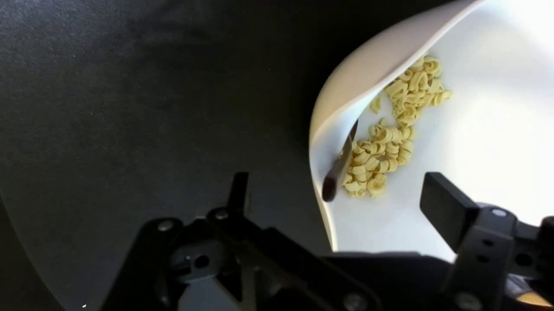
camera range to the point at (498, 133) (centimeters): 33.5
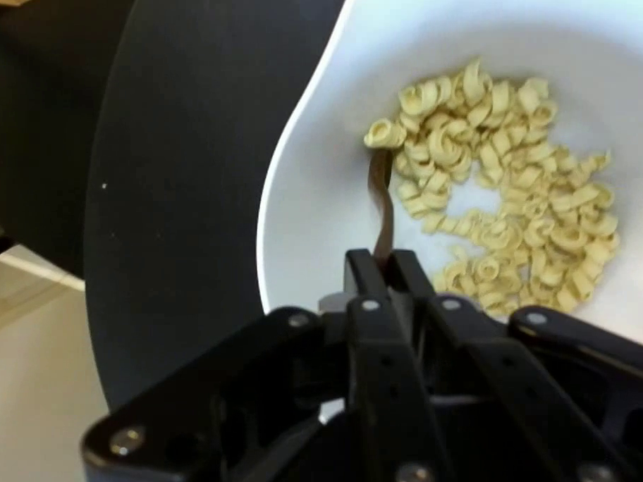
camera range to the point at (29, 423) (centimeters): 87.4
